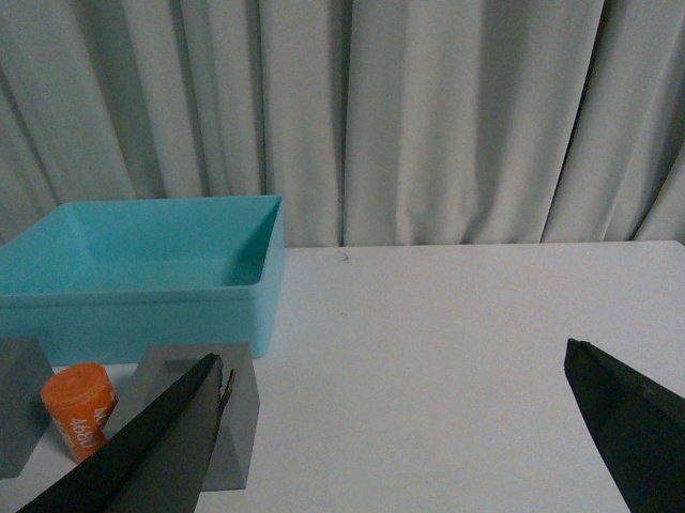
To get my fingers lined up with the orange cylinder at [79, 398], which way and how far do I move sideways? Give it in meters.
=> Left by 0.212 m
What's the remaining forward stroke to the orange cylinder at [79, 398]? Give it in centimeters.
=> Around 15.3 cm
